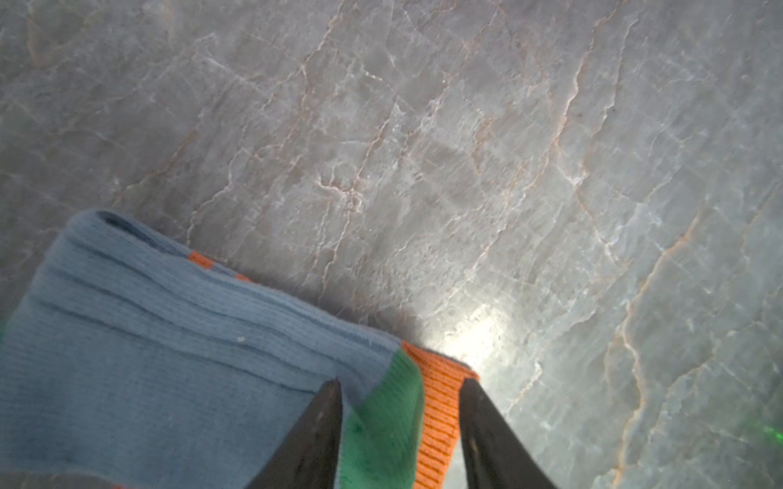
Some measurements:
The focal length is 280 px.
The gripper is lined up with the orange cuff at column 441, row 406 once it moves 0.7 inches to the right and 0.7 inches down.
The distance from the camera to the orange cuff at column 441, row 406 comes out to 4.3 inches.
